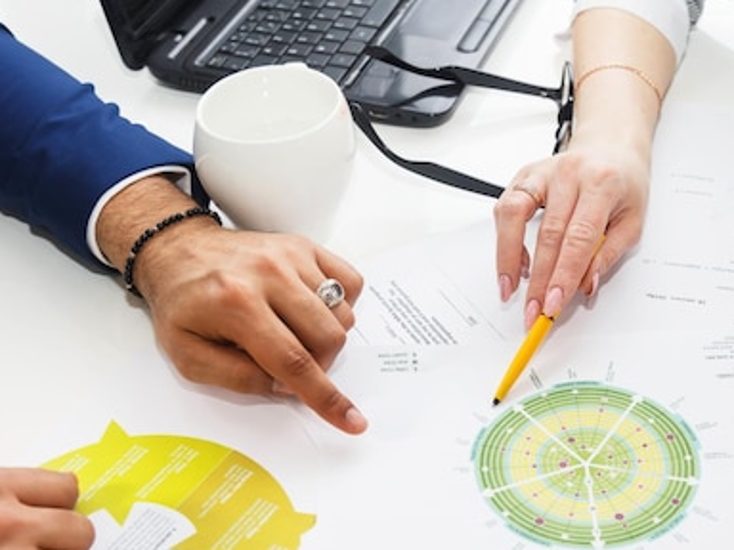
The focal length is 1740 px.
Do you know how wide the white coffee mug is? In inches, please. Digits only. 3.7
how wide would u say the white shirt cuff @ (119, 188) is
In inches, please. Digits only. 2.9
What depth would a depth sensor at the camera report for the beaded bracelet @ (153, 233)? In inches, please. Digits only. 40.1
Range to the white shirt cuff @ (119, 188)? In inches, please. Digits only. 41.4
